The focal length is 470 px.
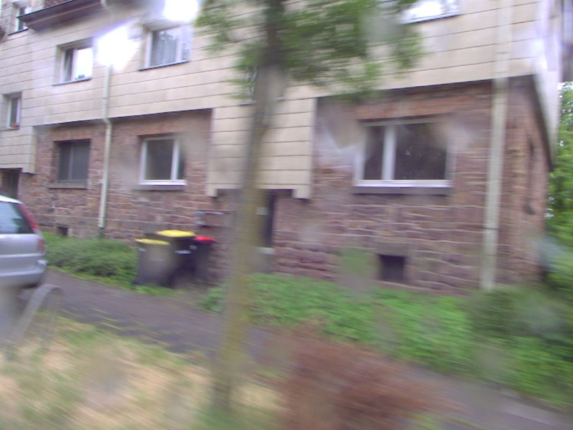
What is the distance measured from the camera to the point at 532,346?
5293mm

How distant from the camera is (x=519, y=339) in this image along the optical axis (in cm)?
548

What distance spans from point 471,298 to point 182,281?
208 inches

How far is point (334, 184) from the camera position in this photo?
8.73 metres

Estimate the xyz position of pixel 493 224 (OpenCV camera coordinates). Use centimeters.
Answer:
(320, 14, 706)

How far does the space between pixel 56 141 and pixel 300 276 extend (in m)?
9.18

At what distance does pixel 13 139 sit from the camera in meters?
14.7

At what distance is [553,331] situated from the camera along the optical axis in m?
5.57

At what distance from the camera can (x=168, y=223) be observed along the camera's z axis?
11.0m

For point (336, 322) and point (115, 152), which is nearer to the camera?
point (336, 322)

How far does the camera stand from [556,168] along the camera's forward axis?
1360cm

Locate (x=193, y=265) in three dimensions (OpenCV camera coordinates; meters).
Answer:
(-1.90, 1.00, 9.63)

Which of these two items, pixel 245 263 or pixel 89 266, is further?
pixel 89 266

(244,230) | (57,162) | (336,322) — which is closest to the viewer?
(244,230)

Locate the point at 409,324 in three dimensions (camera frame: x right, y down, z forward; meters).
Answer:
(1.59, 1.36, 5.88)

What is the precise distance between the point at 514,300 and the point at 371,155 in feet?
20.0

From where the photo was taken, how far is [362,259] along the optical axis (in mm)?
8288

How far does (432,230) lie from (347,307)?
2.19 meters

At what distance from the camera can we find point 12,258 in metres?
5.87

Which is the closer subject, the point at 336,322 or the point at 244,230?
the point at 244,230

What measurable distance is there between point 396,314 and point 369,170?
19.3 ft

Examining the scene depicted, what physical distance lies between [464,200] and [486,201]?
13.8 inches

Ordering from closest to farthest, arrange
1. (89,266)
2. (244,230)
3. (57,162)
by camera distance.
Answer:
(244,230), (89,266), (57,162)
